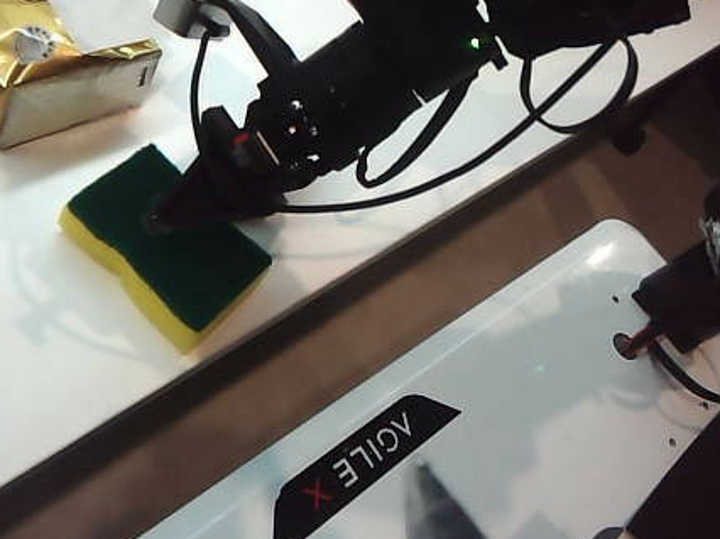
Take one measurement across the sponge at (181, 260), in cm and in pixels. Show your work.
True size ≈ 10.2 cm
Edges: (100, 179), (229, 308)
Size in the image = √((229 − 100)² + (308 − 179)²) = 182 px
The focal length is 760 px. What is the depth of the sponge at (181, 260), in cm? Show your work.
Depth = focal length × true size ÷ size in the image = 760 × 10.2 ÷ 182 = 42.6 cm
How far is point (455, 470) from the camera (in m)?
0.449
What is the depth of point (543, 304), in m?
0.543
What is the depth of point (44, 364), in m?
0.395
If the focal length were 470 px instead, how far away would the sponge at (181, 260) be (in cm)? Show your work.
Depth = focal length × true size ÷ size in the image = 470 × 10.2 ÷ 182 = 26.3 cm
